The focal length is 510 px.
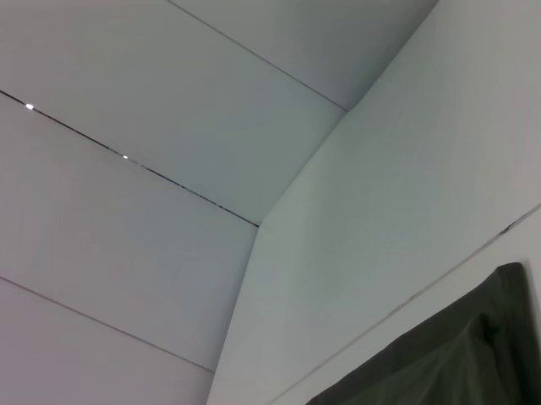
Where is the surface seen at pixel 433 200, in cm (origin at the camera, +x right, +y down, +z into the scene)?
(16.6, -0.4, 54.0)

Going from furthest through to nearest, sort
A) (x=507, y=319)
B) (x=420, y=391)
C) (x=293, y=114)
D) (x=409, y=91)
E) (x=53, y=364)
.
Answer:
(x=293, y=114), (x=53, y=364), (x=409, y=91), (x=420, y=391), (x=507, y=319)

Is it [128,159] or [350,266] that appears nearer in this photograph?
[350,266]

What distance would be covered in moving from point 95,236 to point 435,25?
0.764 metres

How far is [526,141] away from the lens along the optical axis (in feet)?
1.450

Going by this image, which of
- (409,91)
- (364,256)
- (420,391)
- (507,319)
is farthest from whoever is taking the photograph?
(409,91)

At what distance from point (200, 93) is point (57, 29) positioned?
11.67 inches

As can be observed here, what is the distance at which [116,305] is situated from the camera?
1.017m

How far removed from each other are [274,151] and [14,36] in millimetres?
570

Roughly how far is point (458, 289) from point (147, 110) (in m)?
0.848

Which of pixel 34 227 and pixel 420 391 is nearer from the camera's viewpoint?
pixel 420 391

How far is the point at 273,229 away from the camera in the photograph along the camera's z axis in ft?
3.744

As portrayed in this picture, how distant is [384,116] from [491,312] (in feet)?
1.683

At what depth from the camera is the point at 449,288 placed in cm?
43.5

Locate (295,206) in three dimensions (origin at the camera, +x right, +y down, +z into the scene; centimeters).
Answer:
(4.2, 0.4, 106.5)

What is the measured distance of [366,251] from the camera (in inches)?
24.87

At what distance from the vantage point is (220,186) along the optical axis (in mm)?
1212

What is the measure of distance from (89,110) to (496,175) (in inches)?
35.89

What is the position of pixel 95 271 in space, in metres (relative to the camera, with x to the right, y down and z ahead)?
(-0.360, 0.134, 1.033)

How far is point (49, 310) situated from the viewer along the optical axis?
95.4 centimetres

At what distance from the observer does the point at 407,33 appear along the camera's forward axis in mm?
928

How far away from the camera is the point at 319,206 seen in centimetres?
91.2
